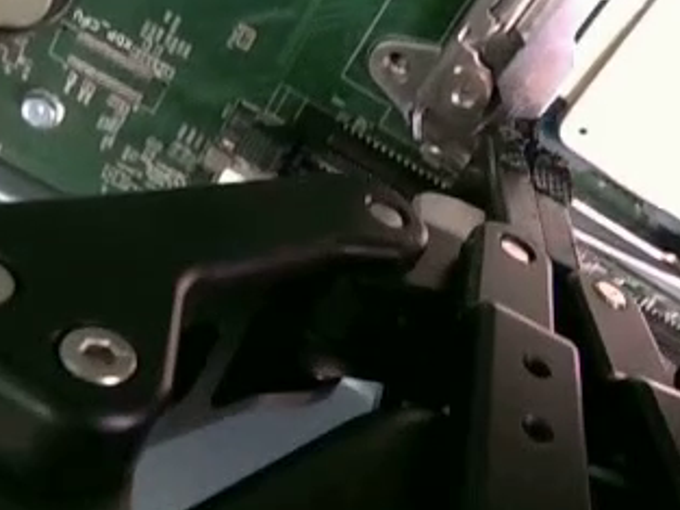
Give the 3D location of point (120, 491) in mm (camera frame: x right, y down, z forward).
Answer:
(-18, 20, 76)

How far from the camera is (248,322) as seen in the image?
0.328ft

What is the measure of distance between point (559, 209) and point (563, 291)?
2.2 centimetres

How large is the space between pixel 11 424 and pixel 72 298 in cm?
1.3

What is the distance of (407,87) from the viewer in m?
0.156

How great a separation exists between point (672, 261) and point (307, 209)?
8.9cm

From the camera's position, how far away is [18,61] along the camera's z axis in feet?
0.557

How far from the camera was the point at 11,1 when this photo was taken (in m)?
0.156

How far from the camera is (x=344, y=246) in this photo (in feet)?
0.336

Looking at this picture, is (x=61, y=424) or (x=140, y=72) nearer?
(x=61, y=424)

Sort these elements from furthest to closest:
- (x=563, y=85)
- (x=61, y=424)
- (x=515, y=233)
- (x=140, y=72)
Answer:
(x=140, y=72) → (x=563, y=85) → (x=515, y=233) → (x=61, y=424)

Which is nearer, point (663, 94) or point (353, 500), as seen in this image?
point (353, 500)

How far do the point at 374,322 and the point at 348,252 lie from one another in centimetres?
1.1

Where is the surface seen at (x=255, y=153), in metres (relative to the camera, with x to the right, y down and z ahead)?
(-0.014, -0.018, 0.152)

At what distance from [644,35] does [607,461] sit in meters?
0.074

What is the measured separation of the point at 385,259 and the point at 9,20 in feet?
0.303

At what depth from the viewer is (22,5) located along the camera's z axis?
0.156m

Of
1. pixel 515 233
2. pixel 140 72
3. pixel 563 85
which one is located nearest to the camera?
pixel 515 233

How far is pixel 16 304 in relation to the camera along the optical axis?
0.248 feet

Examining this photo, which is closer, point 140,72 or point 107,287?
point 107,287

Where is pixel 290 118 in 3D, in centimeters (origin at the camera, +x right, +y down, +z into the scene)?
(-0.9, -2.6, 16.3)

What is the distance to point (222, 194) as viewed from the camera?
10.1 cm

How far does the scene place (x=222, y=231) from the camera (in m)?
0.095
